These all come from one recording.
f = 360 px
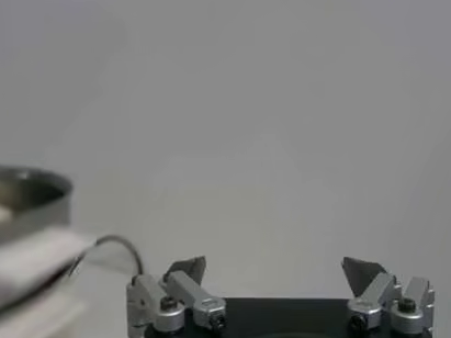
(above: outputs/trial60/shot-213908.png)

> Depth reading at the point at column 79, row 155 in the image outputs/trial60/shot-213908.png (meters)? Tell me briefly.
Estimated at 0.686 m.
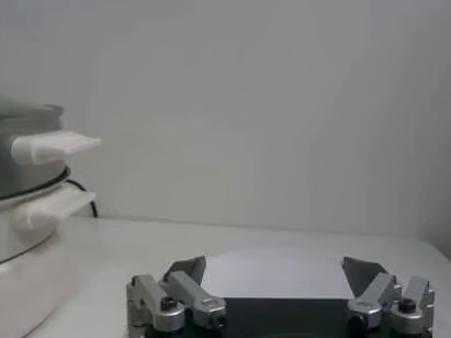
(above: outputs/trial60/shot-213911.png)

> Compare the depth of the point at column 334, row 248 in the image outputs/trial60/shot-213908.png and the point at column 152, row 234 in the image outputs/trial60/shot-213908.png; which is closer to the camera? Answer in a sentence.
The point at column 334, row 248 in the image outputs/trial60/shot-213908.png is nearer the lens.
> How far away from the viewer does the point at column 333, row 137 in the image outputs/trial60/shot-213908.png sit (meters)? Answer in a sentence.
Its depth is about 0.473 m.
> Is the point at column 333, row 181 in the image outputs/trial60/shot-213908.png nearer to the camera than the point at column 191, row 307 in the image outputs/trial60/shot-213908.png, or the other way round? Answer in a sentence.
I'd say the point at column 191, row 307 in the image outputs/trial60/shot-213908.png.
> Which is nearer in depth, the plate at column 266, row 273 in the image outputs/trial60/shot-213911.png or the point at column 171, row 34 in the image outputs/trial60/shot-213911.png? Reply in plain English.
Going with the plate at column 266, row 273 in the image outputs/trial60/shot-213911.png.
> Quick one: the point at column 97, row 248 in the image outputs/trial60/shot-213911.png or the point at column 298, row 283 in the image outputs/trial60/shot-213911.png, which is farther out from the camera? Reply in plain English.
The point at column 97, row 248 in the image outputs/trial60/shot-213911.png, I'd say.
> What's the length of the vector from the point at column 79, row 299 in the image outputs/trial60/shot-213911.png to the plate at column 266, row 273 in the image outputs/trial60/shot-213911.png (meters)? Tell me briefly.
Somewhere around 0.226 m.
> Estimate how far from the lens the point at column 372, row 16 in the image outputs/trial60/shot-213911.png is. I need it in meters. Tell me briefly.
Roughly 0.557 m from the viewpoint.
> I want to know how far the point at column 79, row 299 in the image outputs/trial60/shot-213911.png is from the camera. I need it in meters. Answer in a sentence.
It's 0.428 m away.
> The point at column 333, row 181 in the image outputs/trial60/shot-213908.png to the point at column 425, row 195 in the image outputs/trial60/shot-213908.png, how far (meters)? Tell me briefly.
About 0.117 m.
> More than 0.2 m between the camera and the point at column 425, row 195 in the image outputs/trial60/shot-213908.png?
yes
